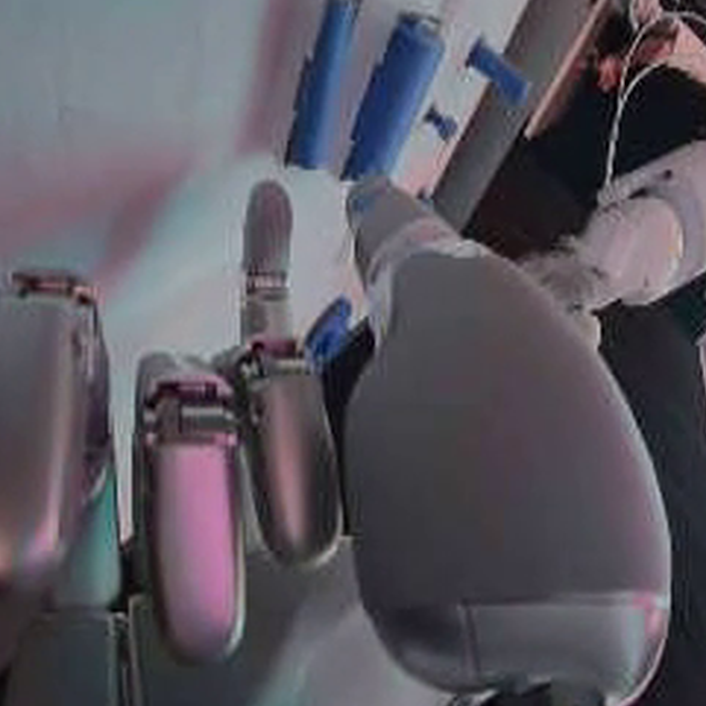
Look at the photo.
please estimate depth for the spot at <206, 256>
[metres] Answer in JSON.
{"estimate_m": 0.157}
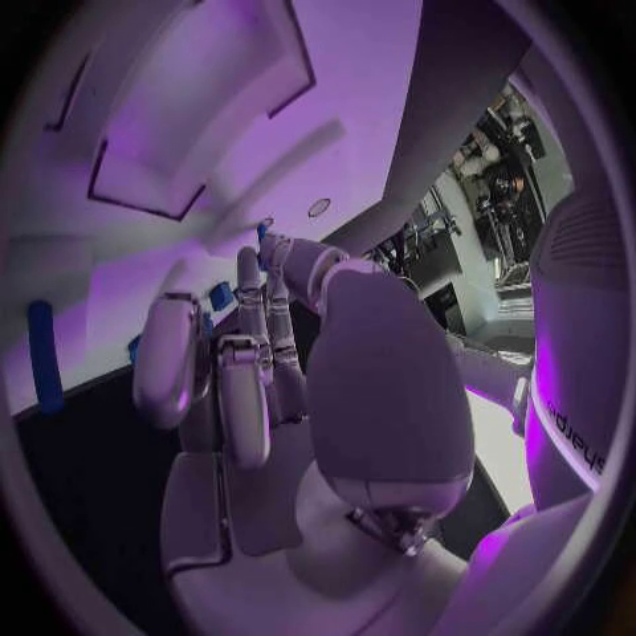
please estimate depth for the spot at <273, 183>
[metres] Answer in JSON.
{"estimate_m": 0.094}
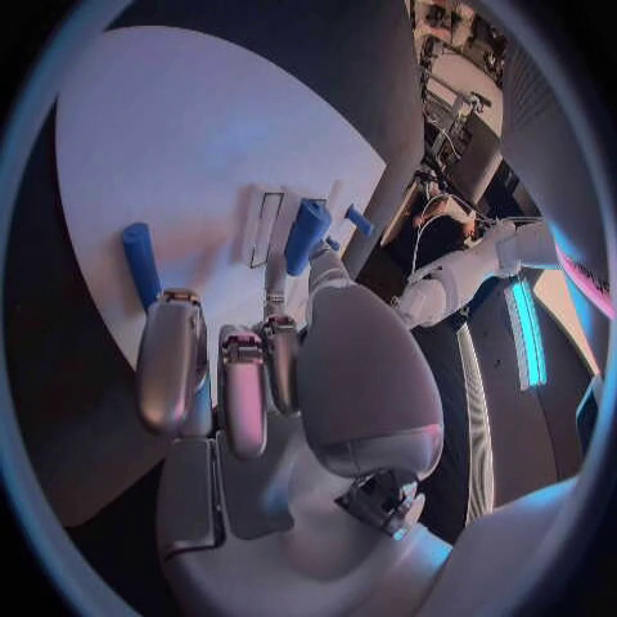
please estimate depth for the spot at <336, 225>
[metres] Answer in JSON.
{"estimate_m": 0.235}
